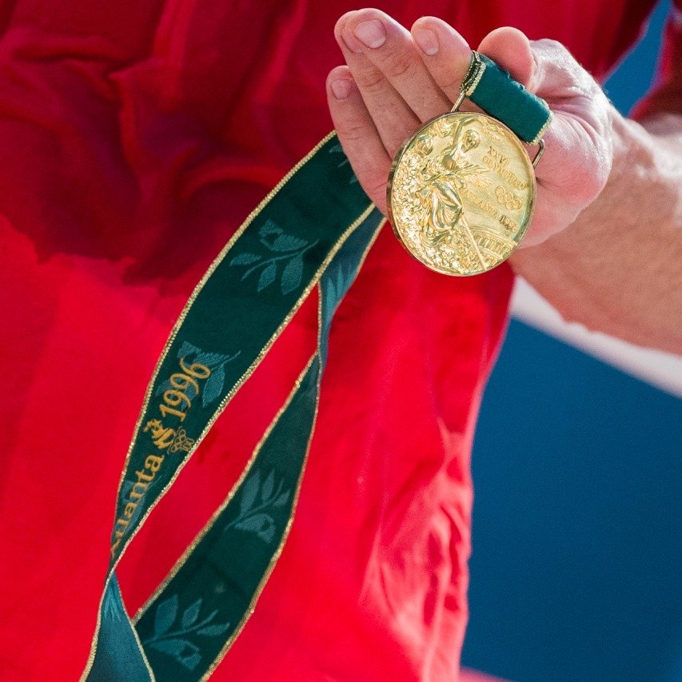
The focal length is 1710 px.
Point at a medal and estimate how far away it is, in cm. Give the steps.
Pixel: (470, 175)
Endpoints: (433, 269), (508, 77)
Size in pixels = sqrt((508 - 433)^2 + (269 - 77)^2) = 206 px
True size ≈ 9.0 cm
Distance from the camera = focal length * true size / size in pixels = 1710 * 9.0 / 206 = 74.7 cm
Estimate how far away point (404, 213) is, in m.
0.750
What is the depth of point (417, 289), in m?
0.956
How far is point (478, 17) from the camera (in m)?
0.932
